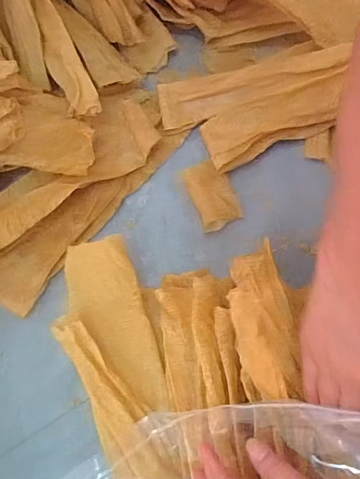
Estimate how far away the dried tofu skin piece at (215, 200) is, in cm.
52.5
